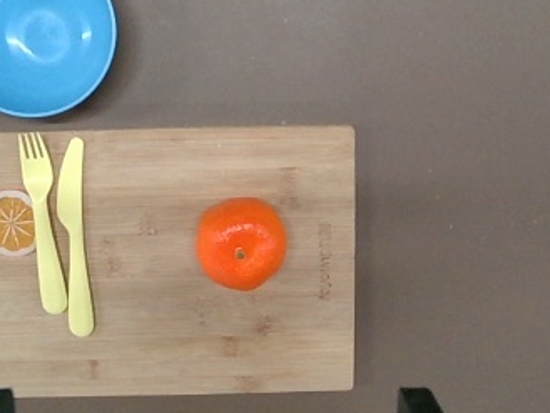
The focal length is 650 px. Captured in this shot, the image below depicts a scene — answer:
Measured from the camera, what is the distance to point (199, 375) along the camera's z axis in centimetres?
58.6

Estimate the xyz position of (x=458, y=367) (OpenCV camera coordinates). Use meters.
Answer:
(0.168, 0.146, 0.611)

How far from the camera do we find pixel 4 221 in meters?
0.545

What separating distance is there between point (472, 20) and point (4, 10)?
39.3 cm

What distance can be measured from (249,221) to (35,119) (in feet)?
0.686

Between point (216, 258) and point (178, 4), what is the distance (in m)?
0.216

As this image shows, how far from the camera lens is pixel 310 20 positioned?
54.3 cm

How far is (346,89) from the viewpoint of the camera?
0.556m

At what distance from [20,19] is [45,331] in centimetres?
27.0

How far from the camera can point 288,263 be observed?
0.569m

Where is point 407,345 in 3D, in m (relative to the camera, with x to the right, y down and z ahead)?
(0.119, 0.125, 0.604)

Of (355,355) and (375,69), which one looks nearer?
(375,69)

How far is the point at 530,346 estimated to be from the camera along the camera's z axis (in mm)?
611

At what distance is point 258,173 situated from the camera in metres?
0.552

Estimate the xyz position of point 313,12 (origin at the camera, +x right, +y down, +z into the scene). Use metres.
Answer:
(0.032, -0.165, 0.542)

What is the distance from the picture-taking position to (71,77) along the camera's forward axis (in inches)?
20.62

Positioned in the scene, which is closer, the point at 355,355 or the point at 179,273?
the point at 179,273

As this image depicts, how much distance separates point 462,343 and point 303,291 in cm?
15.7

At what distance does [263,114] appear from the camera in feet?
1.826

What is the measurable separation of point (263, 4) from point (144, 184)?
7.23 inches
